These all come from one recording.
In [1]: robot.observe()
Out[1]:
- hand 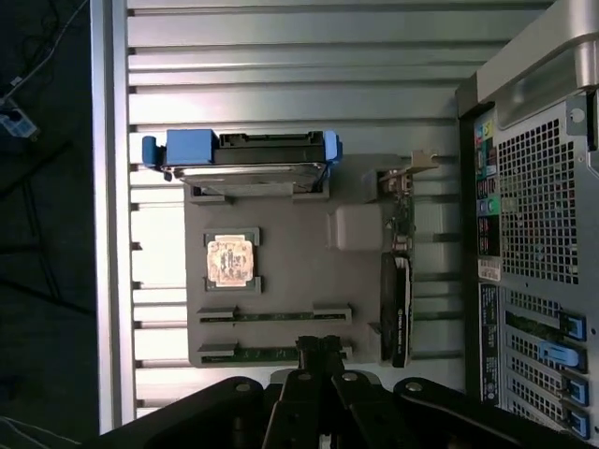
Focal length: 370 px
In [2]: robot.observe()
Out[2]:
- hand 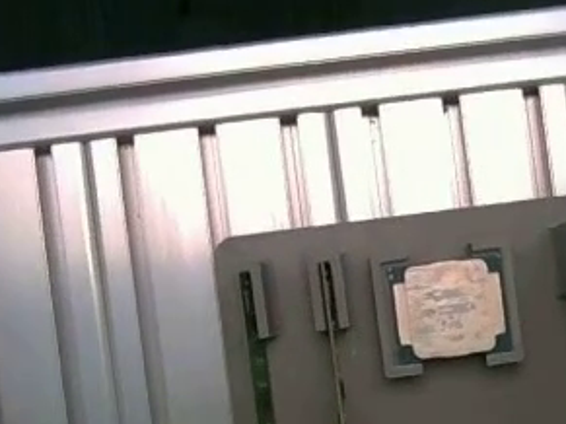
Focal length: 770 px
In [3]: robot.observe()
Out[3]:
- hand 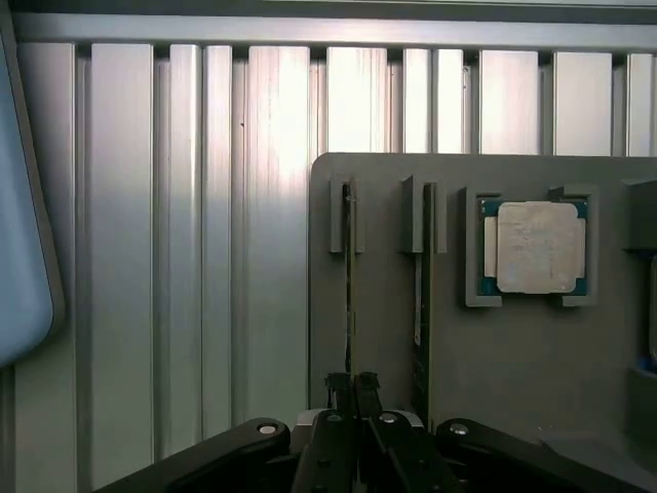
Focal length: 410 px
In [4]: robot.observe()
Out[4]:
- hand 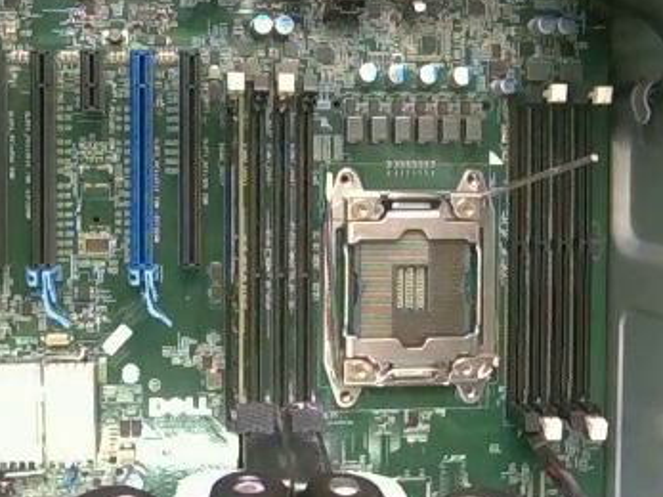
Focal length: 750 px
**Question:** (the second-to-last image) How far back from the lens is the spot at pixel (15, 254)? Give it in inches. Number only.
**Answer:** 6.7

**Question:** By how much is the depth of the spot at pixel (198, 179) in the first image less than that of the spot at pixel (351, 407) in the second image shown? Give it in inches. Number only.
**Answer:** 4.4

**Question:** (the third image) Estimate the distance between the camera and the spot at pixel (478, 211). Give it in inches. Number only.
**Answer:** 7.5

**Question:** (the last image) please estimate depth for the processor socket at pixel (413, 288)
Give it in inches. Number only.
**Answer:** 13.2

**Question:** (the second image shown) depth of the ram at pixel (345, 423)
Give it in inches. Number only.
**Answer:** 13.2

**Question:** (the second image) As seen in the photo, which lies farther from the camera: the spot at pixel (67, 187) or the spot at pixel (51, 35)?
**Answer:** spot at pixel (51, 35)

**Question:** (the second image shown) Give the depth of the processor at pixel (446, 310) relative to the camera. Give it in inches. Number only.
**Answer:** 13.4

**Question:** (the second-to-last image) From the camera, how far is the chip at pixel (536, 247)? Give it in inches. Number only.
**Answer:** 7.4

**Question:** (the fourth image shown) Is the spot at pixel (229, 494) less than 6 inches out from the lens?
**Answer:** Yes

